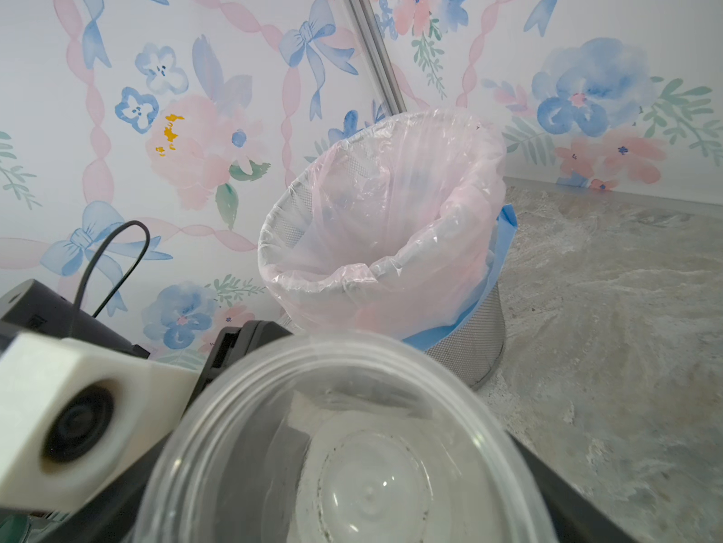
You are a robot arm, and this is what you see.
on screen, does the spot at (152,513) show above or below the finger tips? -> below
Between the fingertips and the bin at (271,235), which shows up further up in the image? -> the bin at (271,235)
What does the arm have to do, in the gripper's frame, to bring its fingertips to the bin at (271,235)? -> 89mm left, then 41mm down, then 285mm forward
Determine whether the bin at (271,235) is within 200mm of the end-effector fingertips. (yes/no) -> no
